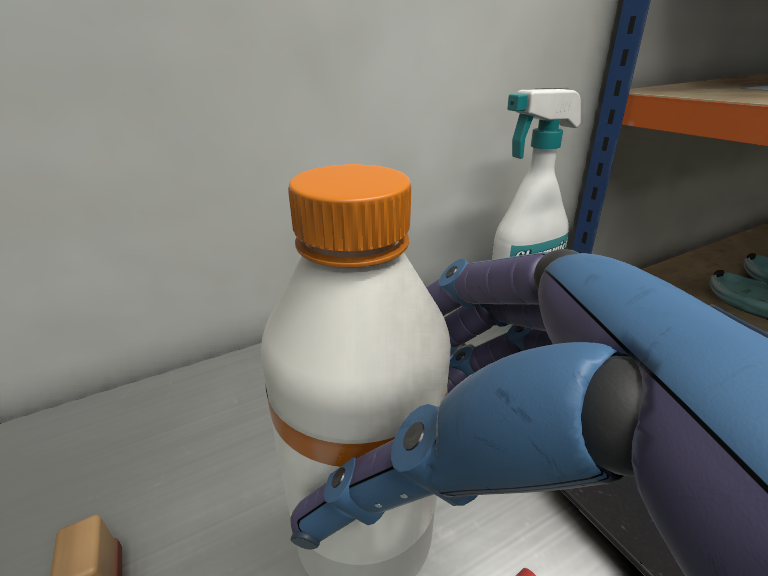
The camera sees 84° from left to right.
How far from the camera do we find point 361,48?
44.9cm

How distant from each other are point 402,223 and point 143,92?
1.198 ft

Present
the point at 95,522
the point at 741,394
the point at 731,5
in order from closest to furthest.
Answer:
1. the point at 741,394
2. the point at 95,522
3. the point at 731,5

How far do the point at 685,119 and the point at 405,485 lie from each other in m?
0.622

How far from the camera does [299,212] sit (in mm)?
125

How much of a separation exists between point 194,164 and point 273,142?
82 millimetres

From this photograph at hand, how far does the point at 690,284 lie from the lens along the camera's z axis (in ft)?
2.683

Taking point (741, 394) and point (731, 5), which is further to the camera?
point (731, 5)

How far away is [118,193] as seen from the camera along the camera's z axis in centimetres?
40.3

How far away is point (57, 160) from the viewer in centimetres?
37.1

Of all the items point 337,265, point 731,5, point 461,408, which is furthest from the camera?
point 731,5

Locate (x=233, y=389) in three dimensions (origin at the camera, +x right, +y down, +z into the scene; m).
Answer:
(-0.162, 0.109, 0.459)

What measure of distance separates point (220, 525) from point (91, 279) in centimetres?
27.0

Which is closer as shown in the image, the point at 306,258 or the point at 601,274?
the point at 601,274

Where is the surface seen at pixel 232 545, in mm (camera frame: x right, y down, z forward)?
(-112, 190, 315)

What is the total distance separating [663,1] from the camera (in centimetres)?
61.8

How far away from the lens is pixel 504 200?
2.099 feet

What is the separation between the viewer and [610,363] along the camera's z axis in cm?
8.2

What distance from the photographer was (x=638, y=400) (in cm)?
7.5

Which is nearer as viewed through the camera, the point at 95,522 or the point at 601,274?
the point at 601,274

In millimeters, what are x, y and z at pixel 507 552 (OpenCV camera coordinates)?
(88, 189, 305)

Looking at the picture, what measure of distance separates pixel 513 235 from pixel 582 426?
1.510 ft

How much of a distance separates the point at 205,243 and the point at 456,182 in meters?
0.331
